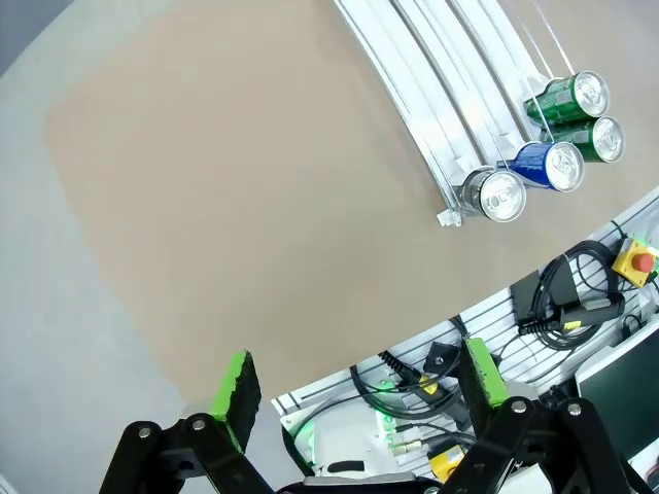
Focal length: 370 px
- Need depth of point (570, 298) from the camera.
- ~62.6 cm
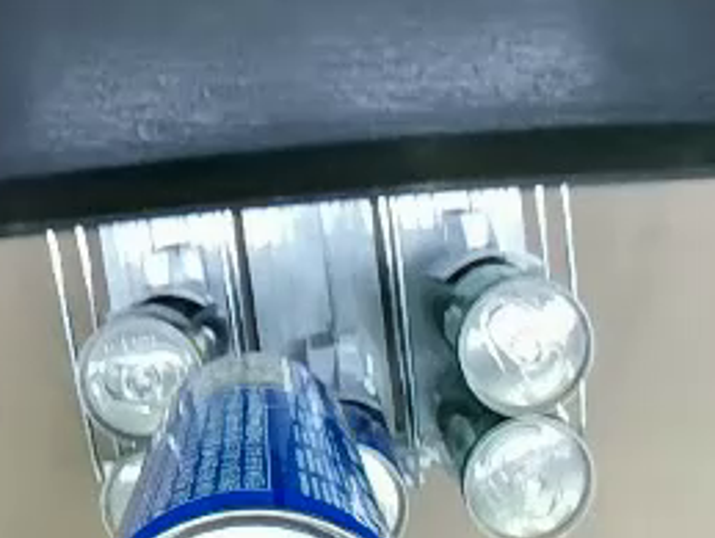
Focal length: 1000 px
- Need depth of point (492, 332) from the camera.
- ~37.0 cm
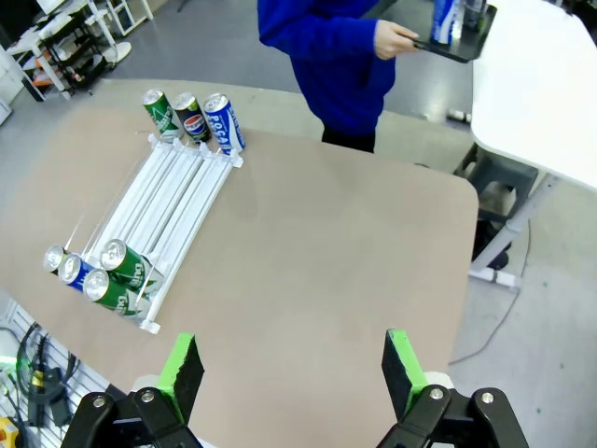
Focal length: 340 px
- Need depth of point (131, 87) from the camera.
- ~230.4 cm
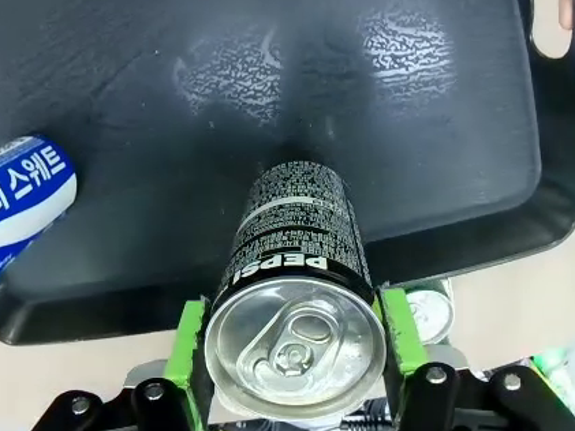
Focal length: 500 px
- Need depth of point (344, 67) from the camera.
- ~29.8 cm
